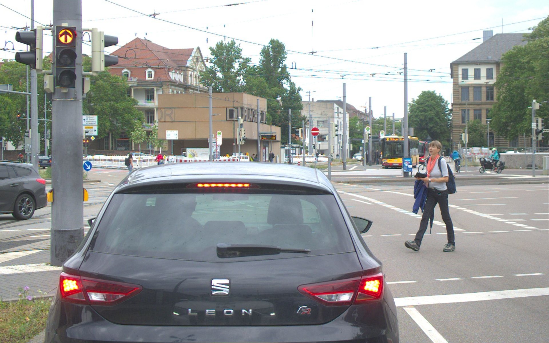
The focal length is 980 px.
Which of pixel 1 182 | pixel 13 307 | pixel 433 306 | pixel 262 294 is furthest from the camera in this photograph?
pixel 1 182

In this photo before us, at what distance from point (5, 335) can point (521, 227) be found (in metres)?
16.2

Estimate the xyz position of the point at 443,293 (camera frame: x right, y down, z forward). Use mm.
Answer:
(1906, 1390, 10905)

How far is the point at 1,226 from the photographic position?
21.5 metres

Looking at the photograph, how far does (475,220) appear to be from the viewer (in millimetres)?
23790

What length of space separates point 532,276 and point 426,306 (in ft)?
10.8

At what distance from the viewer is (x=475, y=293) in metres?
11.1

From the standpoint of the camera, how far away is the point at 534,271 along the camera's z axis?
43.7 ft

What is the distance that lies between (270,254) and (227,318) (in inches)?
14.3

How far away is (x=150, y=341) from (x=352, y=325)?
910 mm

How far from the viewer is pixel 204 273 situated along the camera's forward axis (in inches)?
172

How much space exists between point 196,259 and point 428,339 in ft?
13.7

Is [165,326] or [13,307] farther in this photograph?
[13,307]

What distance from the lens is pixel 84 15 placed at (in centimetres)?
1308

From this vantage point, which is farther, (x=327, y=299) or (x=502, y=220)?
(x=502, y=220)

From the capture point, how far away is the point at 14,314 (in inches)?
339

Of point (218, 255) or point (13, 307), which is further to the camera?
point (13, 307)

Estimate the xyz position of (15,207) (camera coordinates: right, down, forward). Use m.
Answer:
(-6.19, 0.95, 23.59)

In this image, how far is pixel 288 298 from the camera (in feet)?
14.2

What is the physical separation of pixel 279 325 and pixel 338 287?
1.07 feet

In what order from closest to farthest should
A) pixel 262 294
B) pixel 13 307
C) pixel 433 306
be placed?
pixel 262 294 < pixel 13 307 < pixel 433 306

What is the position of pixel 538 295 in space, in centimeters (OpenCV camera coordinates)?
(297, 141, 1092)

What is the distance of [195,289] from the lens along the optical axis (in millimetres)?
4278
